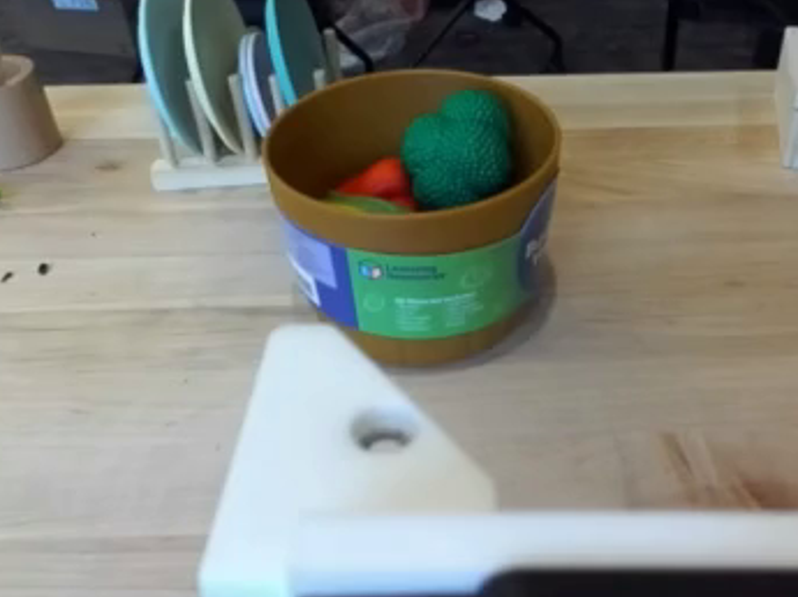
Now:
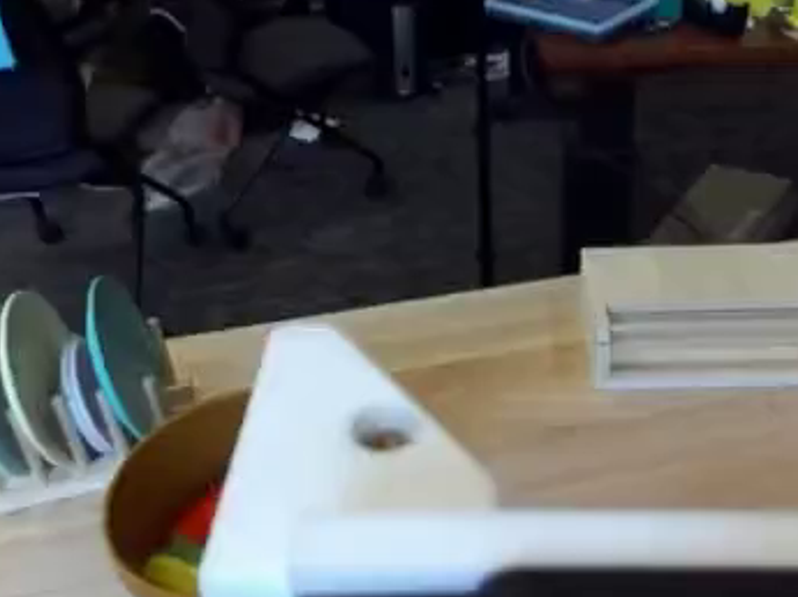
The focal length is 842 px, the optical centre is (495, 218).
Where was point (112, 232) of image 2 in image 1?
hidden
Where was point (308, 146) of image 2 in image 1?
[490, 25]
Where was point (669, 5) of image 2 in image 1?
out of view
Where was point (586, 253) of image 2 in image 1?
[791, 32]
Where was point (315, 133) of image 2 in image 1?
[499, 11]
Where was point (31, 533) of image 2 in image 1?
[199, 208]
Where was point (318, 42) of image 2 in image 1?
out of view
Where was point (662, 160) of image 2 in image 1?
out of view
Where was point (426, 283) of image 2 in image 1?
hidden
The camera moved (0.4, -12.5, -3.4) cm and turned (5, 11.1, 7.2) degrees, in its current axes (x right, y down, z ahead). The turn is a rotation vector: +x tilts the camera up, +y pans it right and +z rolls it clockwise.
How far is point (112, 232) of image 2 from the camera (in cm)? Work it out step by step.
Same point in image 1: hidden, so can't triangulate
Depth by eye ≈ 258.6 cm
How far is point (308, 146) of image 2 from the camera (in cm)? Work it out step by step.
Same point in image 1: (490, 25)
Lens distortion: small
Corrected for the turn = (490, 25) rotated by (-5, -11.1, -7.2) degrees = (306, 110)
Disparity in y = 110 - 146 = -36 px
Pixels from centre = 110 - 218 = -108 px
Depth = (focal length × move down - pixels from centre × move ahead) / disparity = (842 × (-12.5) - (-108) × (-3.4)) / (-36) = (-10525 - 367.2) / (-36) = -10892.2 / (-36) = 302.6 cm
